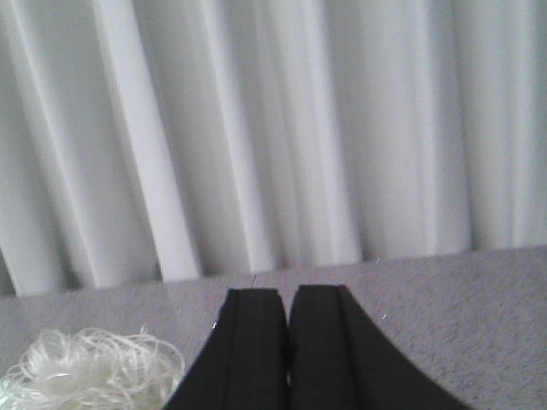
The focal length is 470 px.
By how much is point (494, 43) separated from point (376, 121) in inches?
7.11

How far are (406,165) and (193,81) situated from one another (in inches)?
13.23

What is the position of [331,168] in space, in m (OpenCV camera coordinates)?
(0.084, -0.052, 0.677)

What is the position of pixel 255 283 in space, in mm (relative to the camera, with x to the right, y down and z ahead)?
(-27, 117, 708)

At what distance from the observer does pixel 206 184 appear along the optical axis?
0.734 metres

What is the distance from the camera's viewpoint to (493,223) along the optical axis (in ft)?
2.316

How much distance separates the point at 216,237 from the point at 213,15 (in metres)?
0.337

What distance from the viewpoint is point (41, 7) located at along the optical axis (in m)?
0.644

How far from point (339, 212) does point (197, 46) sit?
1.037 feet

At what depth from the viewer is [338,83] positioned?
64.8 cm

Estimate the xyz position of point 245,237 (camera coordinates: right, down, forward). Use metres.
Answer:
(-0.043, 0.051, 0.735)

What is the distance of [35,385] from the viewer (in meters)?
0.379

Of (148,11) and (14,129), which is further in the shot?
(14,129)

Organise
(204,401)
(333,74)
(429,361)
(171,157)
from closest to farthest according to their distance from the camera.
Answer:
1. (204,401)
2. (429,361)
3. (333,74)
4. (171,157)

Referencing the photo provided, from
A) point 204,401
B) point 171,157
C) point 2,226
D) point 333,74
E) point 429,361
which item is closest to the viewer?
point 204,401

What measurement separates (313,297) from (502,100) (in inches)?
25.23

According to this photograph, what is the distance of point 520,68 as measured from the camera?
615mm

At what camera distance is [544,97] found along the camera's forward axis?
62.3cm

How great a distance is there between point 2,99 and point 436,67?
623 mm

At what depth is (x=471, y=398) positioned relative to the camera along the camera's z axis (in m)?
0.434

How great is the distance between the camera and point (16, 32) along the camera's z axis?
0.660m

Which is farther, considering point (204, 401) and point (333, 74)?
point (333, 74)

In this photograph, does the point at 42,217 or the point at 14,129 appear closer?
the point at 14,129
